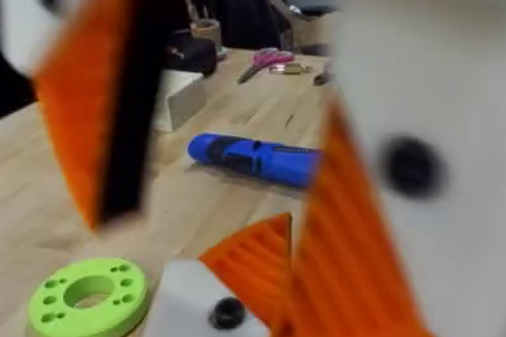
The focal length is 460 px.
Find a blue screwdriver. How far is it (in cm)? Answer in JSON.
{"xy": [259, 160], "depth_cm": 52.4}
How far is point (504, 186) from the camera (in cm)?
7.1
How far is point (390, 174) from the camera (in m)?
0.084
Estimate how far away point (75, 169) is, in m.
0.116
